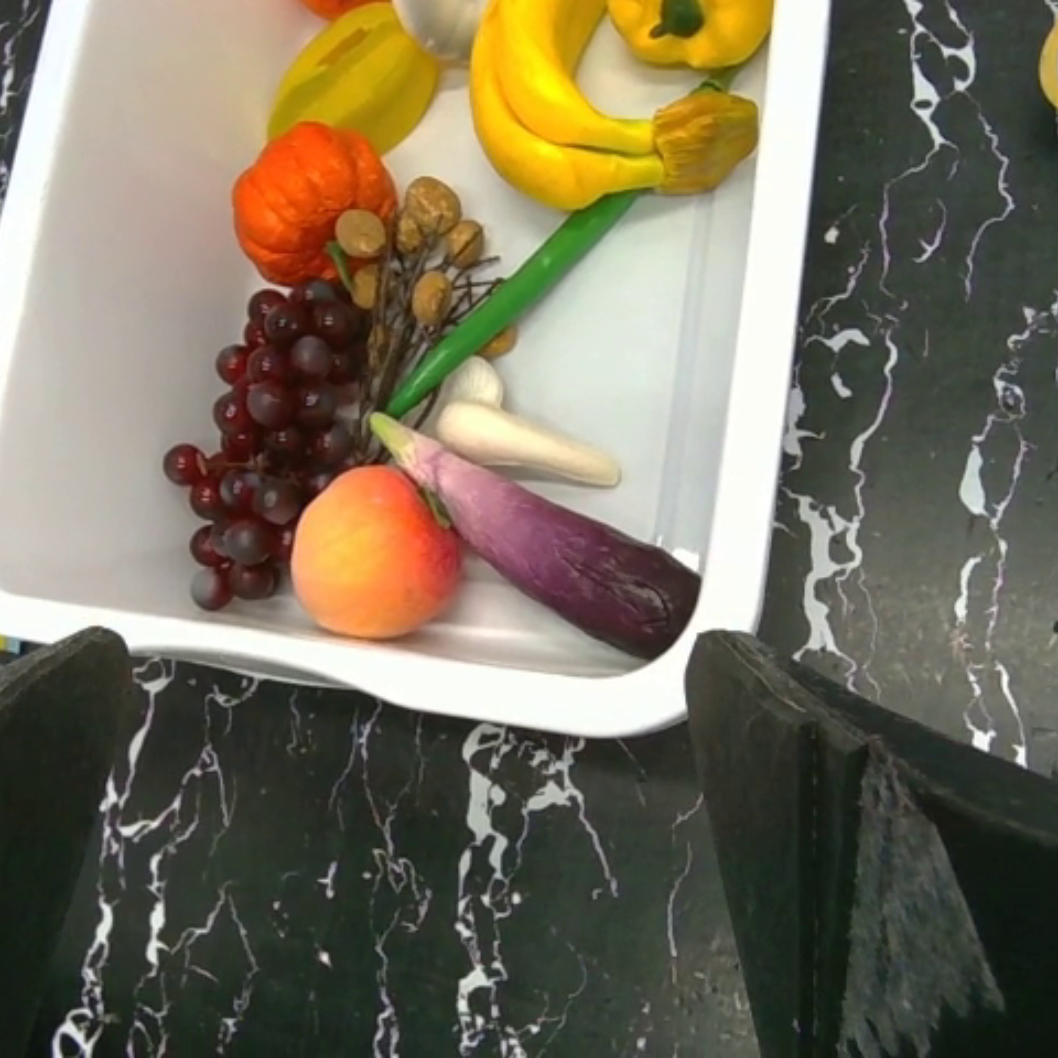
Before the grasp: does the food at x=375, y=545 fit within a 14cm grip aperture? Yes.
Give the depth of the purple aubergine at x=602, y=578 relative to the camera. Reply in plain English. The estimated depth of the purple aubergine at x=602, y=578 from the camera is 37.0cm.
Please tell me the depth of the food at x=375, y=545 as seen from the camera. Reply in plain English. From the lens, the food at x=375, y=545 is about 37.9cm away.
In the actual world, the food at x=375, y=545 is how far from the white tub at x=646, y=364? Reply in plain English. The 3D distance between the food at x=375, y=545 and the white tub at x=646, y=364 comes to 14.8cm.
